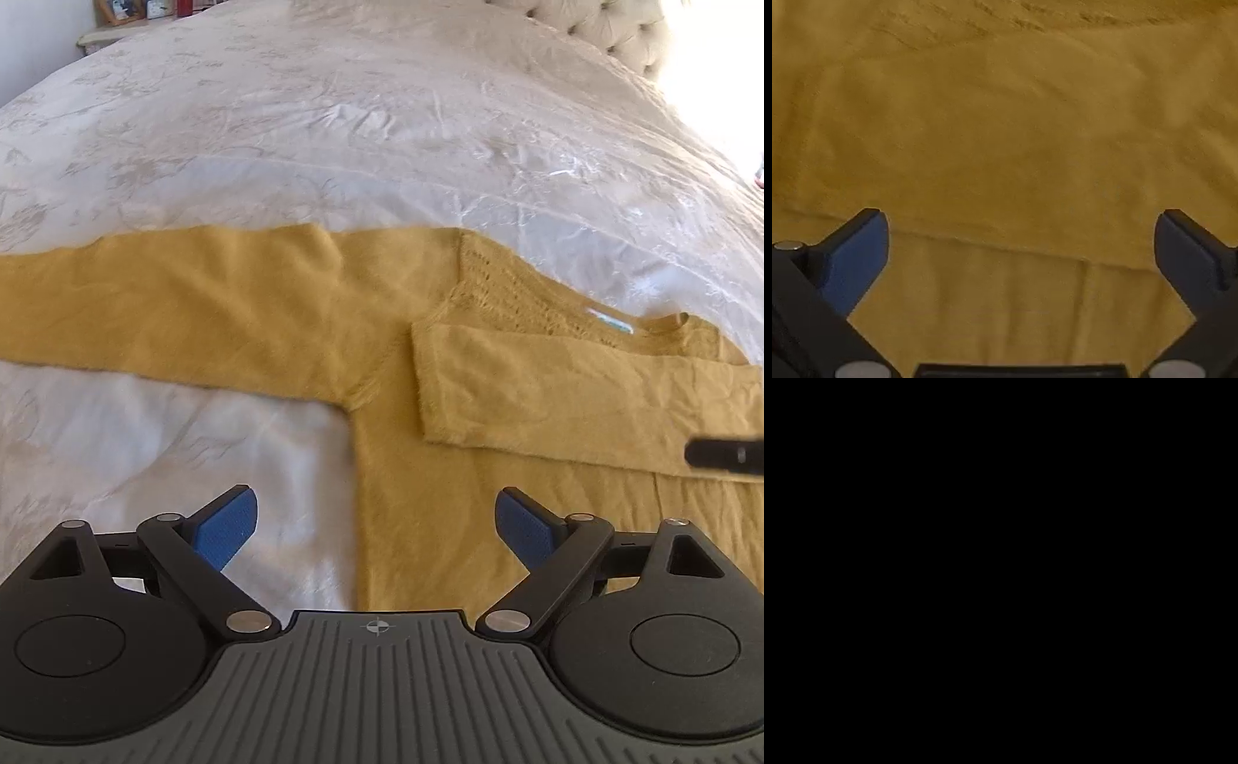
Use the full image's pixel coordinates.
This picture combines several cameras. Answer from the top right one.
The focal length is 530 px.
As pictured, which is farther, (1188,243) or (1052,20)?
(1052,20)

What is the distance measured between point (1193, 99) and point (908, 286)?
0.144m

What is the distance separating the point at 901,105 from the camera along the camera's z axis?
0.858 feet

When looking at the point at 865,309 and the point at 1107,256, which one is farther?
the point at 865,309

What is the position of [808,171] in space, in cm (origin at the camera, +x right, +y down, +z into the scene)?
(-10.4, -0.7, 26.8)

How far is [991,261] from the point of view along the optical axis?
0.215 metres

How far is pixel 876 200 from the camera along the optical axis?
246 millimetres

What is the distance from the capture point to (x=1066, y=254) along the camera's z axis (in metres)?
0.204

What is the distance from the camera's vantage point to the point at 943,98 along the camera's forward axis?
10.00 inches

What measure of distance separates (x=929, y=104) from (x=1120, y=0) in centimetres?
10.6

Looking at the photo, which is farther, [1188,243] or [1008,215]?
[1008,215]

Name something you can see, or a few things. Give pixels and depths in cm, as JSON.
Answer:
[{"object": "chest", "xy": [1088, 128], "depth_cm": 22.0}]

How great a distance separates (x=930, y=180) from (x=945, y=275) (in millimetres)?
45

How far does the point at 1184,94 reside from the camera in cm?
21.1

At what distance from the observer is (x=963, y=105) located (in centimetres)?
24.8

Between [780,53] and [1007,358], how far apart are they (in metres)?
0.232

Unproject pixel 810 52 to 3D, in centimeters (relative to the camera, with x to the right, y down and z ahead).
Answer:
(-11.9, -7.9, 29.9)

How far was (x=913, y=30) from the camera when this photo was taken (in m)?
0.279
